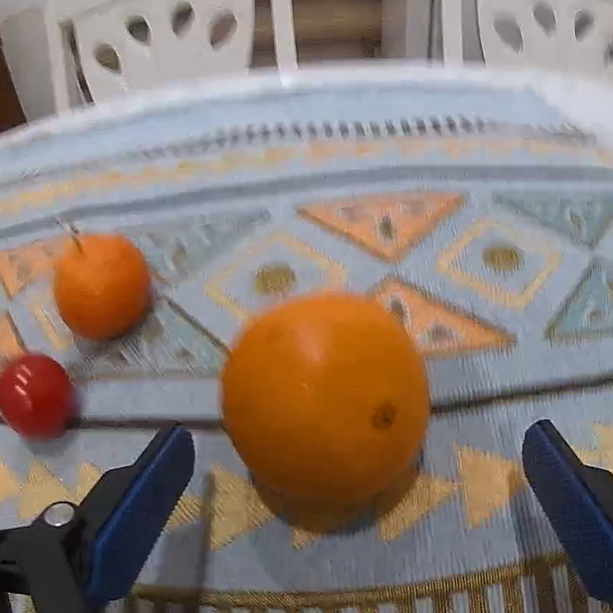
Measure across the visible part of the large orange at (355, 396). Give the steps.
True size ≈ 5.4 cm
Edge pixels: (222, 418), (429, 385)
Size in pixels = √((429 − 222)² + (418 − 385)²) = 210 px
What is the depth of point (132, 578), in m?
0.068
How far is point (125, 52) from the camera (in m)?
0.470
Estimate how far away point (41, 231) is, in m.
0.211
